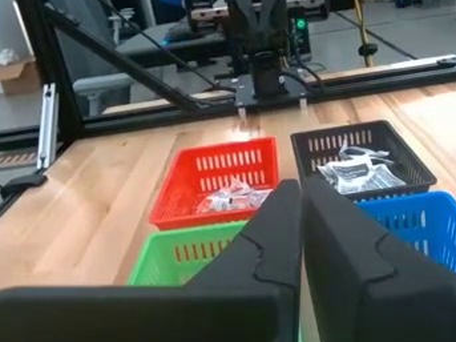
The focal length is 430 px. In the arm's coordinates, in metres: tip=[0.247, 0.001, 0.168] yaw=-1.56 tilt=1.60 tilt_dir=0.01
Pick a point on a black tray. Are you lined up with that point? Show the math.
Black tray: at (374, 135)
Where the gripper would land if it went straight down: below the picture
Offset right in the picture ≈ 0.096 m
Offset up in the picture ≈ 0.360 m
Picture right, in the arm's axes = (cos(yaw), sin(yaw)) = (cos(-1.56), sin(-1.56)) = (0.011, -1.000)
Picture up, in the arm's axes = (-sin(yaw), cos(yaw)) = (1.000, 0.011)
Move = offset right × picture right + offset up × picture up = 0.096 × (0.011, -1.000) + 0.360 × (1.000, 0.011) = (0.361, -0.092) m
New position = tip + move = (0.247, 0.001) + (0.361, -0.092) = (0.608, -0.091) m
Length of the move = √(0.361² + (-0.092)²) = 0.373 m
Lined up (within 0.02 m)? 0.373 ≥ 0.02, so no
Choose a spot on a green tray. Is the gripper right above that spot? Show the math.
Green tray: at (178, 250)
Where the gripper would land if it went straight down: below the picture
Offset right in the picture ≈ -0.099 m
Offset up in the picture ≈ 0.191 m
Picture right, in the arm's axes = (cos(yaw), sin(yaw)) = (cos(-1.56), sin(-1.56)) = (0.011, -1.000)
Picture up, in the arm's axes = (-sin(yaw), cos(yaw)) = (1.000, 0.011)
Move = offset right × picture right + offset up × picture up = -0.099 × (0.011, -1.000) + 0.191 × (1.000, 0.011) = (0.190, 0.101) m
New position = tip + move = (0.247, 0.001) + (0.190, 0.101) = (0.437, 0.102) m
Length of the move = √(0.190² + 0.101²) = 0.215 m
Lined up (within 0.02 m)? 0.215 ≥ 0.02, so no
